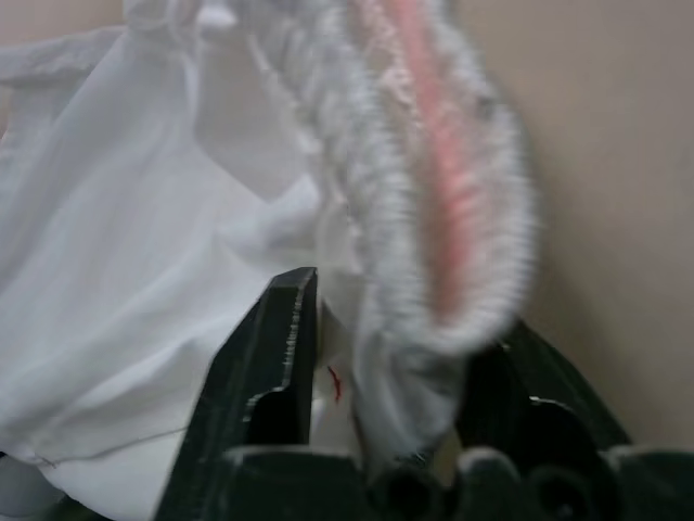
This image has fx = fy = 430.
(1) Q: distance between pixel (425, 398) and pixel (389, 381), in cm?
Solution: 0.6 cm.
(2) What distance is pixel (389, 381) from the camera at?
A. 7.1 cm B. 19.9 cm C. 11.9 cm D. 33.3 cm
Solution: A.
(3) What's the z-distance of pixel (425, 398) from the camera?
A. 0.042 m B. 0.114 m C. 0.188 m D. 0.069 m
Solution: D.
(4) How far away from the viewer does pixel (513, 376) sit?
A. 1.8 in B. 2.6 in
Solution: B.
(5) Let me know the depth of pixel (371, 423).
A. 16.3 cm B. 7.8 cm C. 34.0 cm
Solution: B.
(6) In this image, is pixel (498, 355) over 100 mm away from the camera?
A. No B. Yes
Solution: A.
